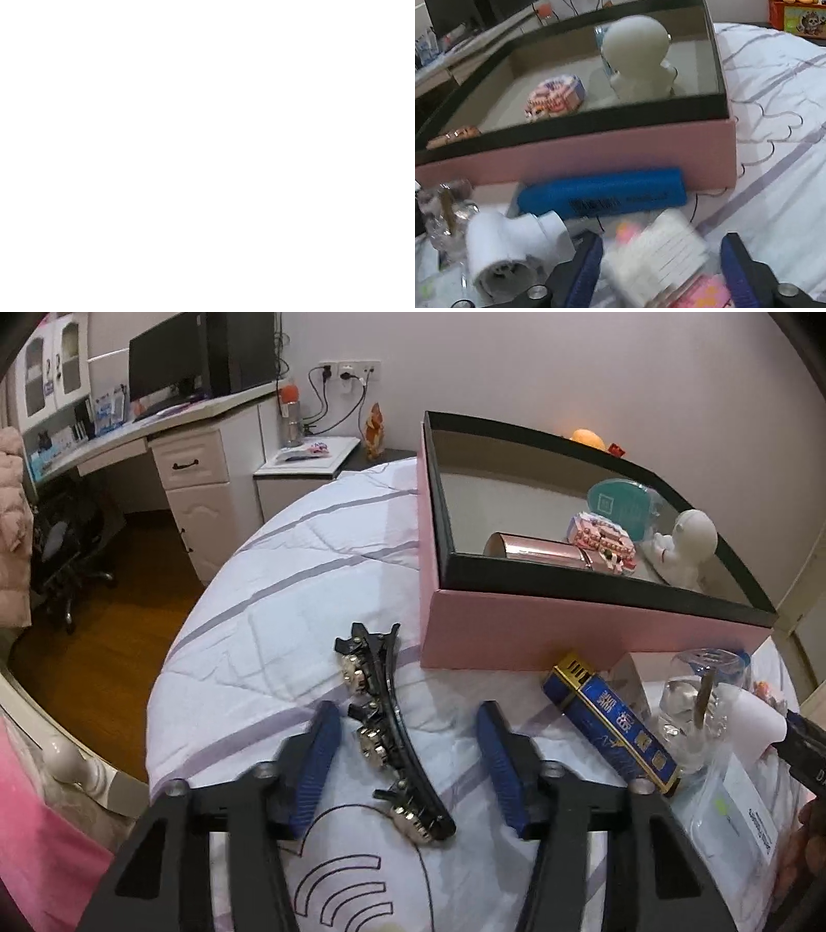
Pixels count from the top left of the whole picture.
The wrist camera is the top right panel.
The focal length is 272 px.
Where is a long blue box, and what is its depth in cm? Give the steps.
Position in the image: (599, 199)
Edges: (599, 174), (603, 216)
Size in pixels = √((603 - 599)² + (216 - 174)²) = 42 px
True size ≈ 2.4 cm
Depth = focal length · true size / size in pixels = 272 · 2.4 / 42 = 15.5 cm
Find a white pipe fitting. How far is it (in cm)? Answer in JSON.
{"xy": [511, 249], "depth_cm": 9.8}
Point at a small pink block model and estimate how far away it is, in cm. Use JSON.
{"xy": [555, 96], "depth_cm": 21.0}
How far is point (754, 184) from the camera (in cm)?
14.3
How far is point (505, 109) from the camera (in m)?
0.277
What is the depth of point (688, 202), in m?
0.145
